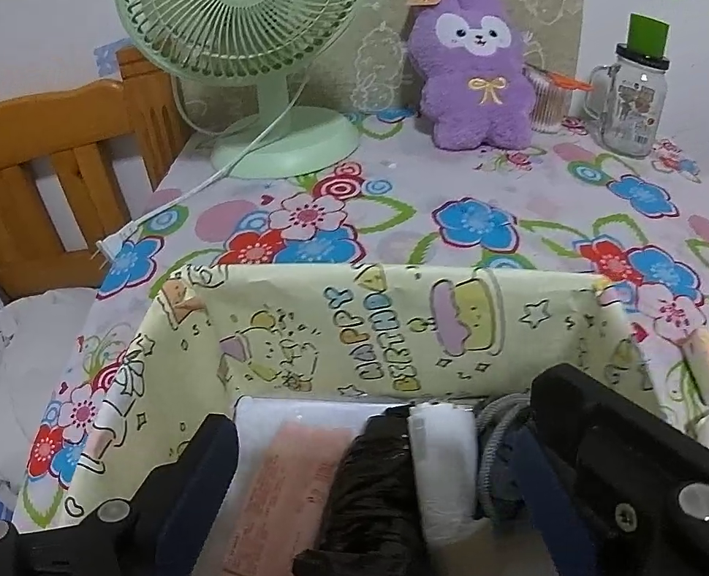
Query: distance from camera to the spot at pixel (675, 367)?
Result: 249 mm.
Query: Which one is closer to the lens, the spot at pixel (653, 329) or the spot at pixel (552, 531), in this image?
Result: The spot at pixel (552, 531).
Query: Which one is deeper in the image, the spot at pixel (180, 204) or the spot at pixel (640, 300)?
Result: The spot at pixel (180, 204).
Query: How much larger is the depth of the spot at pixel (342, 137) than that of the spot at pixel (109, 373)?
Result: 212 mm.
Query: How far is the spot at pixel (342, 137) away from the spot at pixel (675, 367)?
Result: 399 mm.
